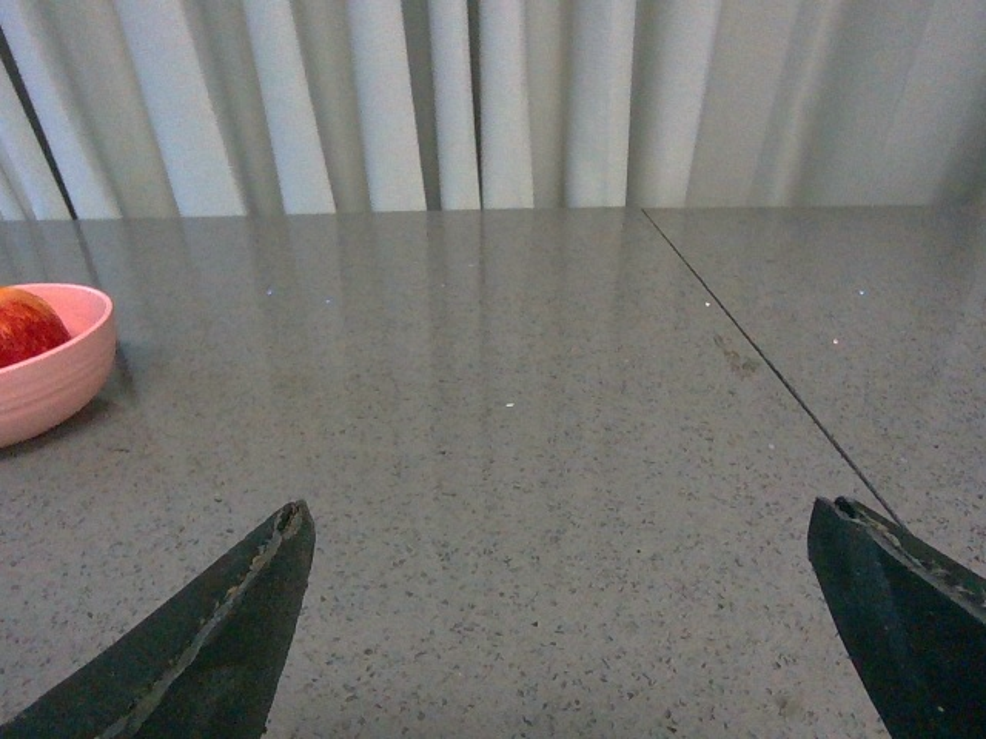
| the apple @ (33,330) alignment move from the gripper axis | 25.5 centimeters to the left and 7.1 centimeters down |
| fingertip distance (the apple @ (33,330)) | 34.2 centimeters |
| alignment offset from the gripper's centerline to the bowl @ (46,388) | 23.1 centimeters to the left and 8.7 centimeters down |
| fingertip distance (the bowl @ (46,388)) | 30.6 centimeters |
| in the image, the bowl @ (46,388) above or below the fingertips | above |
